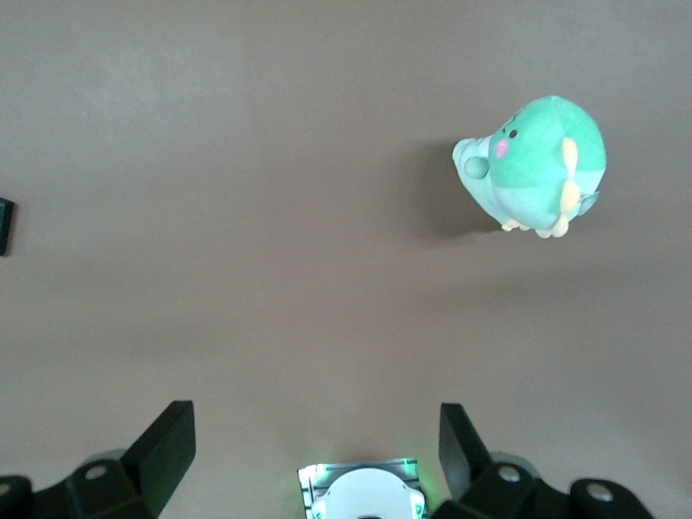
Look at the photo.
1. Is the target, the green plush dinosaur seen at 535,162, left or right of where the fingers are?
right
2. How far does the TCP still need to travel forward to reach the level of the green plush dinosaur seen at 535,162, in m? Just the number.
0.243
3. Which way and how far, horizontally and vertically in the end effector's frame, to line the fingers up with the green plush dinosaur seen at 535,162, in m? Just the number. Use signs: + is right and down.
(0.190, -0.125)
